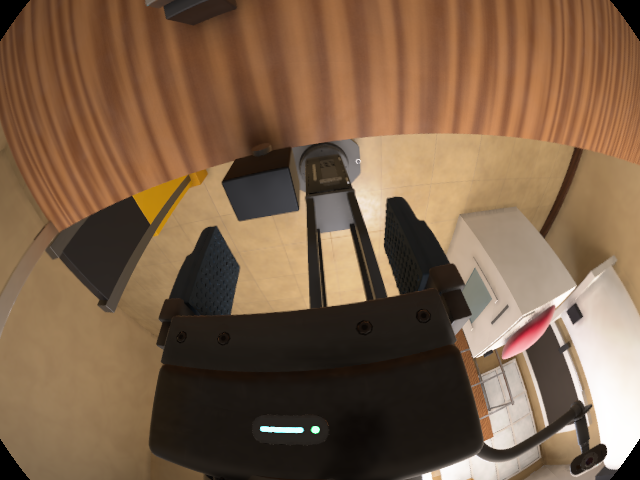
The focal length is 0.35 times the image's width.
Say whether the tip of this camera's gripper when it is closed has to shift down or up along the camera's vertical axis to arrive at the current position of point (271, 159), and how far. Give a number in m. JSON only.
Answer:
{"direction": "up", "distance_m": 0.069}

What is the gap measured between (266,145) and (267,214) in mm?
69

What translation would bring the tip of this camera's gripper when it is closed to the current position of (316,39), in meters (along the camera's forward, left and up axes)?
(0.024, -0.006, 0.187)

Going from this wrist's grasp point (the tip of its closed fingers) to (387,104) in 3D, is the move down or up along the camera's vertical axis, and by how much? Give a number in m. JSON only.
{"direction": "up", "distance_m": 0.142}

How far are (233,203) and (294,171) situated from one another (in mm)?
62

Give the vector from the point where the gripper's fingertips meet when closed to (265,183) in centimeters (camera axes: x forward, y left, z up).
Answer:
(4.8, 3.5, 4.4)

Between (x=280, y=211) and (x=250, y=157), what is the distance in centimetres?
6.3

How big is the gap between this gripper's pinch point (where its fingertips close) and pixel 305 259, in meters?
1.512

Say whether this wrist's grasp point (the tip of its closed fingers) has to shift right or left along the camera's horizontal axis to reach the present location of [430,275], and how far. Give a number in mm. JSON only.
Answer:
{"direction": "right", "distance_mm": 50}

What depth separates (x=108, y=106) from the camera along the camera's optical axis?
156mm

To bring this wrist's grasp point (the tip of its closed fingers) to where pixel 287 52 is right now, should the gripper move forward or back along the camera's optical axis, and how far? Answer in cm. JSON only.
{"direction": "forward", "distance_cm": 3.2}

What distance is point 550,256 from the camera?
3.229 feet

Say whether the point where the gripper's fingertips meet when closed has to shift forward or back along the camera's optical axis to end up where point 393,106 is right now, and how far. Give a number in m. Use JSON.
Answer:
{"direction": "forward", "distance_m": 0.075}

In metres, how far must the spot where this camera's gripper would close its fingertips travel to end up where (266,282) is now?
1.757

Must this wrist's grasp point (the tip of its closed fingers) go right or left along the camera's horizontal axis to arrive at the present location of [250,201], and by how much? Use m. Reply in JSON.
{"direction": "left", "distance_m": 0.051}

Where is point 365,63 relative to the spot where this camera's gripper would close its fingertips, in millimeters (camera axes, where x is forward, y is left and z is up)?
(42, -54, 172)

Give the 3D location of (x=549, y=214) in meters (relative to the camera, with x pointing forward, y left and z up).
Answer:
(1.451, -2.334, 0.259)

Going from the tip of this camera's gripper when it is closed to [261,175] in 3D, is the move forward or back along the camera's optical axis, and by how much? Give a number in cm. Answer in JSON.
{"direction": "forward", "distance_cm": 4.2}

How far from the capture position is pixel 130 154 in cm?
20.8

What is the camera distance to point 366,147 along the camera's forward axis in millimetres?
1084
